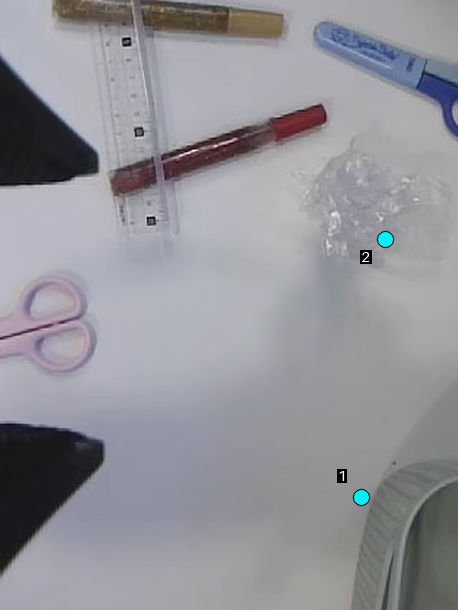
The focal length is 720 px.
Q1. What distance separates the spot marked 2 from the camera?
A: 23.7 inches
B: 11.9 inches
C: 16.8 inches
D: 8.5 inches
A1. C

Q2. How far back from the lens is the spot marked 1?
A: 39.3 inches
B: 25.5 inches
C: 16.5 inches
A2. C

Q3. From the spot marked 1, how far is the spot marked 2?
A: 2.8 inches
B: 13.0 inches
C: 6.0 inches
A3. C

